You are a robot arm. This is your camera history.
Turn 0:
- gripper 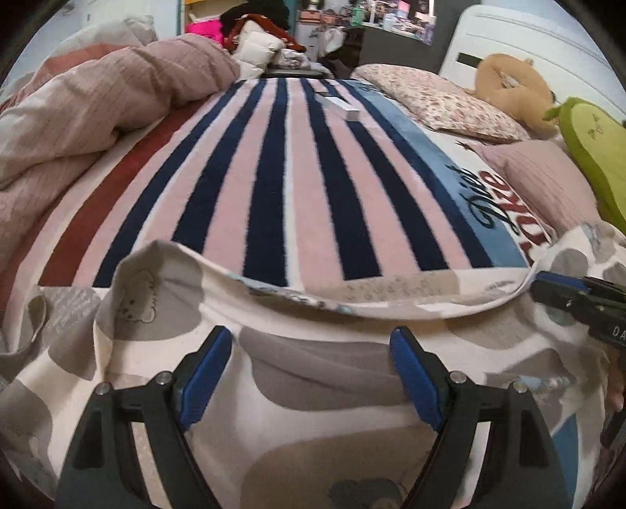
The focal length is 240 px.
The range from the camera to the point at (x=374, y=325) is 14.6 centimeters.
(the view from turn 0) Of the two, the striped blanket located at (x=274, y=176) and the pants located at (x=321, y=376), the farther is the striped blanket.
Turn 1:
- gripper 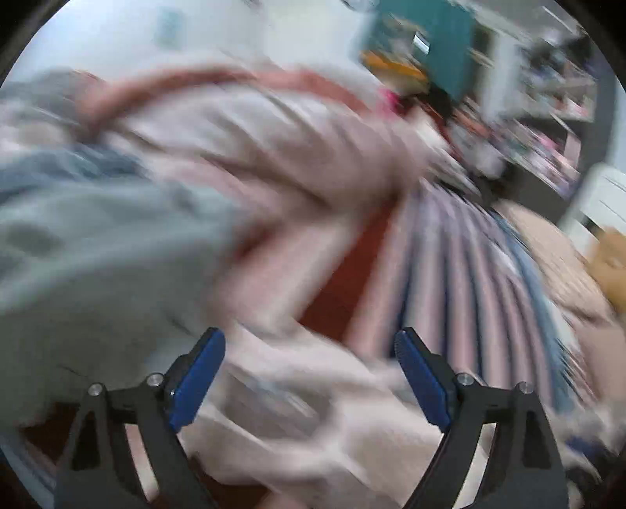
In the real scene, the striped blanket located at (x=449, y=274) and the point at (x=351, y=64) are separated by 50.8 centimeters, point to point.
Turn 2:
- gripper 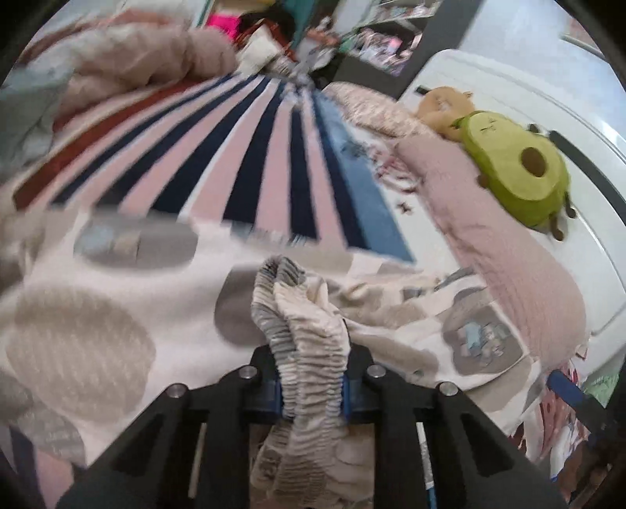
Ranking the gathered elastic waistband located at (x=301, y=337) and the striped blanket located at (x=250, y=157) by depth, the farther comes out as the striped blanket.
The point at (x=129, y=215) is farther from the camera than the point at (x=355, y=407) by 10.5 centimeters.
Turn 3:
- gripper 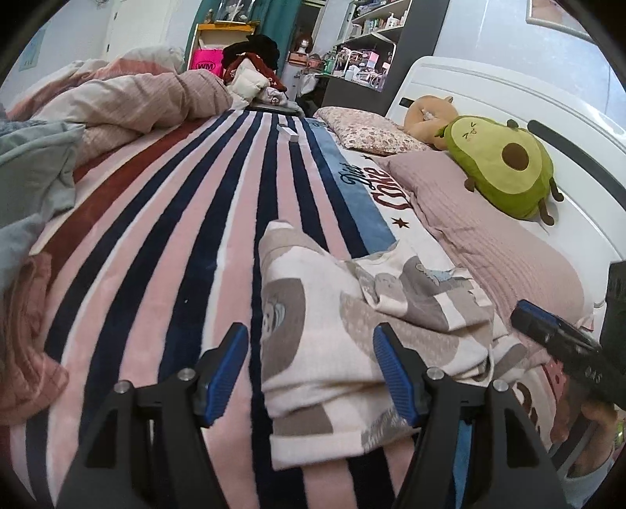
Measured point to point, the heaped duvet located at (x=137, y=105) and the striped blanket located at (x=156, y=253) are 52.0 centimeters apart.
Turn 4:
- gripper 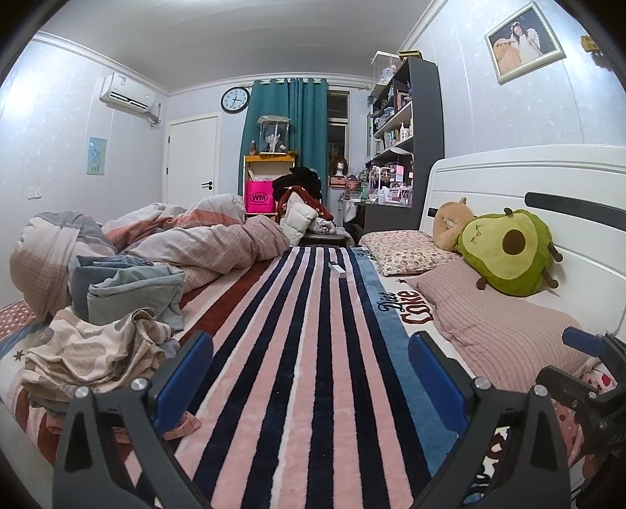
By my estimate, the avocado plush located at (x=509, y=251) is 54.8 centimeters from the camera.
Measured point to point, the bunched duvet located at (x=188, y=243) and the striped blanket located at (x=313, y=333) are 51.8 centimeters apart.
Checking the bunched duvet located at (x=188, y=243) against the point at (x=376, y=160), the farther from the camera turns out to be the point at (x=376, y=160).
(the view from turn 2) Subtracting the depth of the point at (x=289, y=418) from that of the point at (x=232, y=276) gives 8.8 centimeters.
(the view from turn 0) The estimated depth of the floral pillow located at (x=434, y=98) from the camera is 41.4 centimeters.
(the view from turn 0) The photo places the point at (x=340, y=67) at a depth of 122.4 centimeters.
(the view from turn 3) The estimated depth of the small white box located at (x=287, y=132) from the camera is 70.8 centimeters.
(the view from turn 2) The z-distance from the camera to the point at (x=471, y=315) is 19.2 centimeters.
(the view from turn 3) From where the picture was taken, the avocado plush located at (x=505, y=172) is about 43.2 centimeters away.
